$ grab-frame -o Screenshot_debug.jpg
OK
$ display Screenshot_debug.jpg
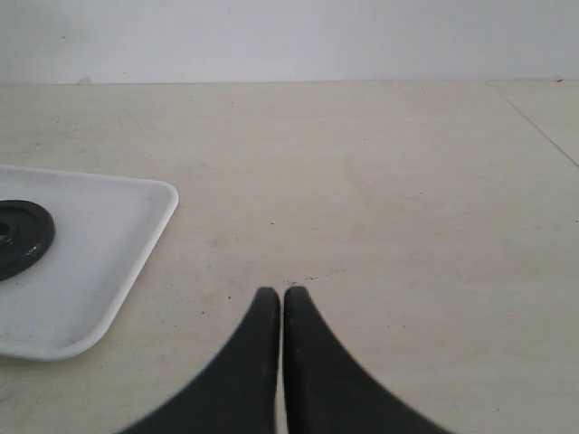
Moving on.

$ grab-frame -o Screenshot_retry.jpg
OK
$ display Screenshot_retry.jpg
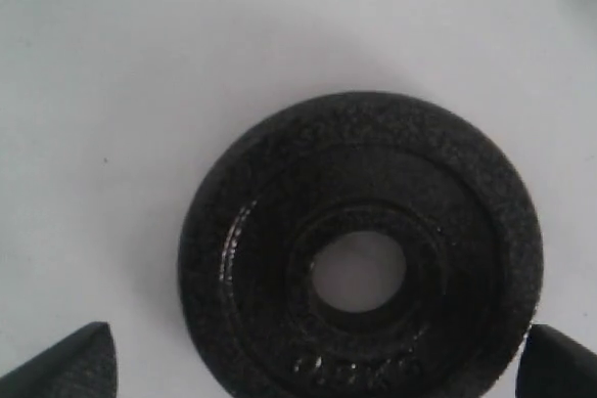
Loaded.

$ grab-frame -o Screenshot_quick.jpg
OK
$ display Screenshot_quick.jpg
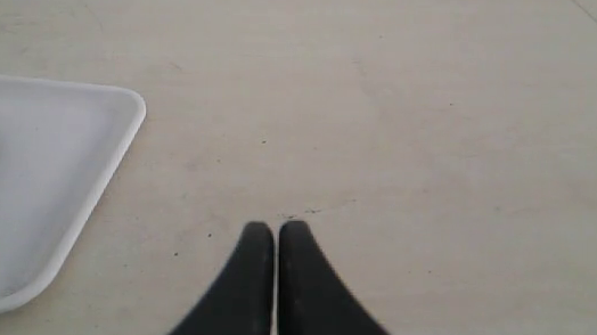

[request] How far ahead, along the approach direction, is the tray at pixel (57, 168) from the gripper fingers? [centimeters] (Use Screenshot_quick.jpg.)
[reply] ~23.4 cm.
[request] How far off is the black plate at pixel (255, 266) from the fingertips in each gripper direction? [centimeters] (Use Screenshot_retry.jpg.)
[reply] 1.6 cm to the left; 2.1 cm up; 0.7 cm forward.
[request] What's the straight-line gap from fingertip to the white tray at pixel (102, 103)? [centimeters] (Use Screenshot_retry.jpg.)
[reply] ~8.1 cm.
